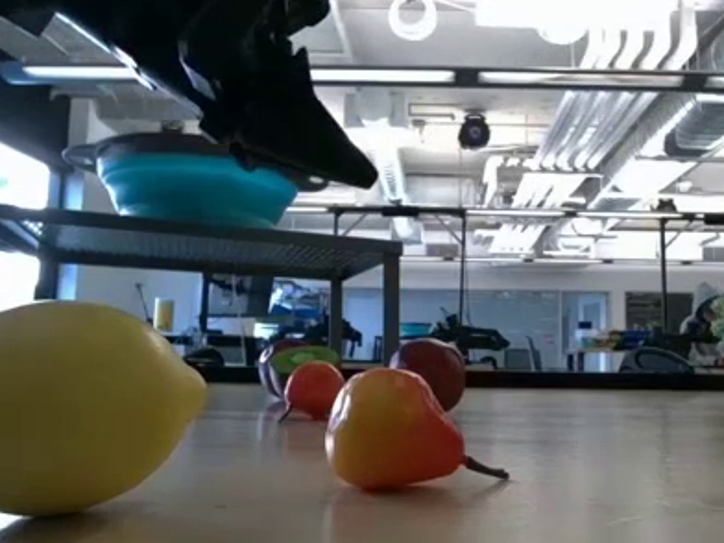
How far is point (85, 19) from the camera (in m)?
0.318
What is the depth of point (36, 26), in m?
0.337
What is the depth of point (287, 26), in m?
0.366
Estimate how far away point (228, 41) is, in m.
0.252
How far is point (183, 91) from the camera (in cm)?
32.9
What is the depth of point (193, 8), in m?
0.251
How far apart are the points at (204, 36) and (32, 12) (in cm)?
15.3
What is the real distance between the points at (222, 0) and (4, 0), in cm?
14.9
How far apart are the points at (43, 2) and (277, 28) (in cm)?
12.5
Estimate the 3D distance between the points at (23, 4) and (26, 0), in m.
0.003
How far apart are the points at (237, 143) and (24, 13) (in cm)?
12.7
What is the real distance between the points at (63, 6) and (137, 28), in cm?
4.6
